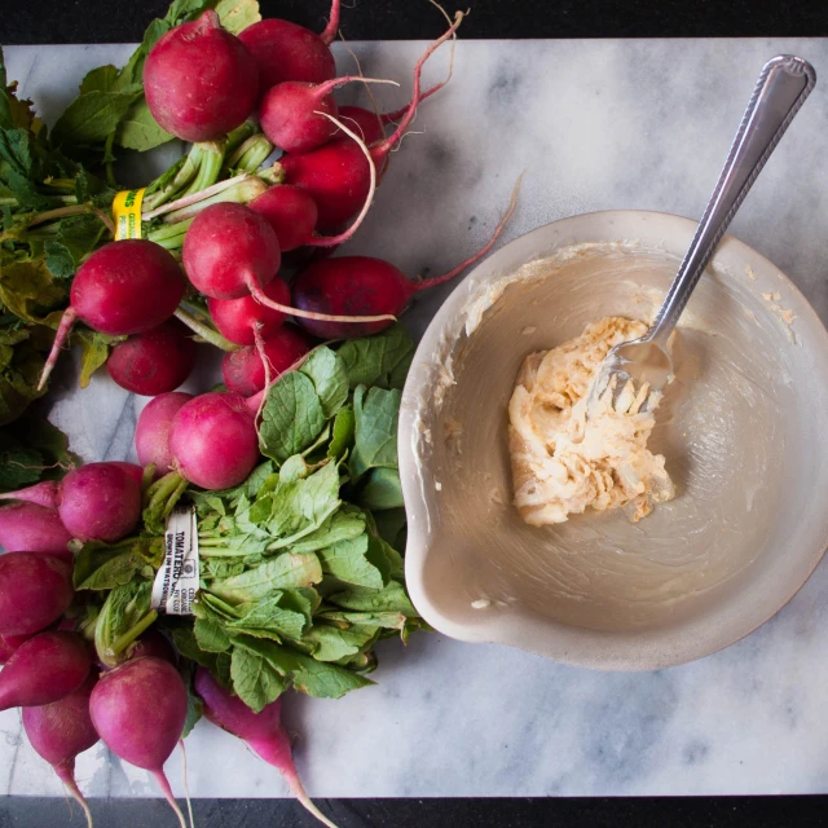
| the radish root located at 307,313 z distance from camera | 0.491 m |
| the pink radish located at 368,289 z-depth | 0.525 m |
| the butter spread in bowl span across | 0.074 m |
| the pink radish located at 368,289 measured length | 0.104 m |
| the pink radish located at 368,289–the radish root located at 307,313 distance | 0.044 m |
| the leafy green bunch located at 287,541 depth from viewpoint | 0.509 m |
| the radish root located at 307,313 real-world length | 0.060 m |
